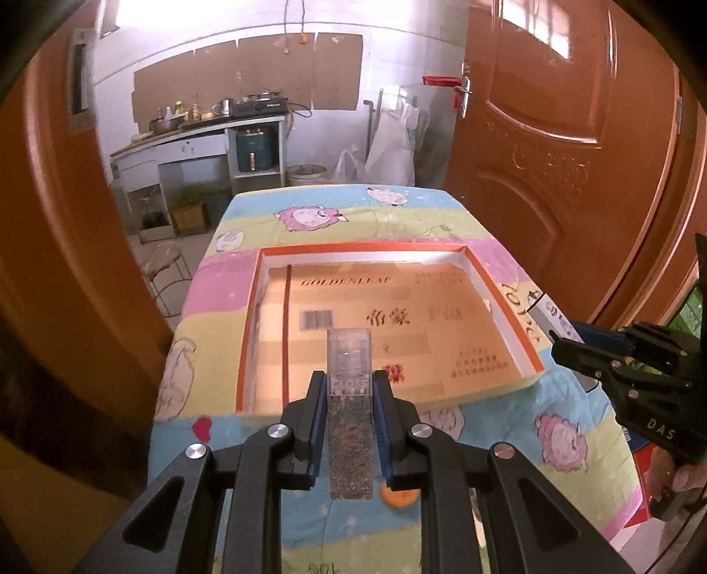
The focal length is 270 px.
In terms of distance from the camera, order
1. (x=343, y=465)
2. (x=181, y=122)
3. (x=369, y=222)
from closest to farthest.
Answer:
(x=343, y=465), (x=369, y=222), (x=181, y=122)

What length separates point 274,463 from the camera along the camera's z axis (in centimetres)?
6.8

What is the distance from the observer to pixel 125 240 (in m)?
0.184

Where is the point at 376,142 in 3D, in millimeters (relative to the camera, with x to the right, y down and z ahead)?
(149, -987, 1392)

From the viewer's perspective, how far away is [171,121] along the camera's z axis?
109.1 cm

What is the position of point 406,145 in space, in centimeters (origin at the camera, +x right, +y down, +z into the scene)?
(29.7, -87.1, 123.8)

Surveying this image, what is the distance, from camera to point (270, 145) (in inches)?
55.42

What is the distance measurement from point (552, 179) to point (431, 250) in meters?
0.501

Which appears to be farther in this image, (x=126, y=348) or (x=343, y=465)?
(x=126, y=348)

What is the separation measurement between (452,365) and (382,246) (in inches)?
7.38

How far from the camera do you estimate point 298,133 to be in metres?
1.645

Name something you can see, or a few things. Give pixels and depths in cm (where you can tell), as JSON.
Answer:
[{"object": "open cardboard box", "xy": [503, 310], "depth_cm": 30.2}, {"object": "clear tube", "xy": [350, 410]}, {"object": "white case", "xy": [555, 315], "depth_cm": 14.9}]

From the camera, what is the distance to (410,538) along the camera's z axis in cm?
15.0

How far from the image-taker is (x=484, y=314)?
1.053ft

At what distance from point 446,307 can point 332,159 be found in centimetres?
190.8

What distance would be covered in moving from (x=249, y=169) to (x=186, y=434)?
1706 mm

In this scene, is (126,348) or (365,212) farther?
(365,212)

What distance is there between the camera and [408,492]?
170 mm
